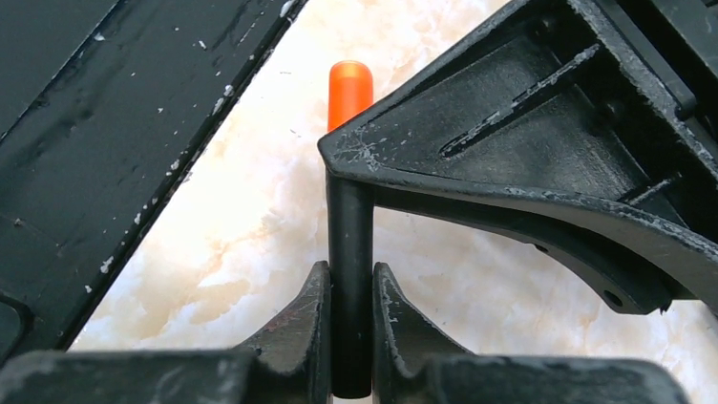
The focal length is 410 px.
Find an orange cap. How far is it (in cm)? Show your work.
Position in the image: (350, 74)
Opposite edges: (328, 95), (372, 97)
Size in pixels = √((372 − 328)² + (97 − 95)²) = 44 px
Physical size ≈ 1.4 cm
Depth = focal length × physical size / size in pixels = 410 × 1.4 / 44 = 13.0 cm
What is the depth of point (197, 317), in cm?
19.0
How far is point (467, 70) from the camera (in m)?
0.12
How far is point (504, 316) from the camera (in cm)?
24.5
